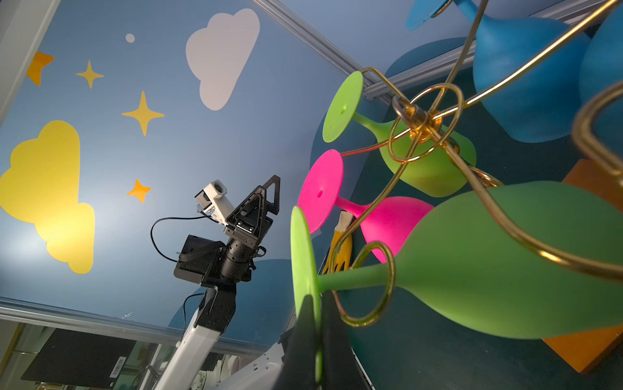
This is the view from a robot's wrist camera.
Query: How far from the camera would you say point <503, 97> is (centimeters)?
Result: About 20.4 cm.
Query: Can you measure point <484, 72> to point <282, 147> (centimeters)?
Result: About 64.2 cm.
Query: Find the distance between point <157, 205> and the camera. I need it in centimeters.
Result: About 68.1 cm.
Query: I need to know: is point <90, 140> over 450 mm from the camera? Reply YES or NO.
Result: YES.
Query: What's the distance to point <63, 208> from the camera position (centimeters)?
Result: About 60.4 cm.
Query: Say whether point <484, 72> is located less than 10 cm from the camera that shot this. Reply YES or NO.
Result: NO.
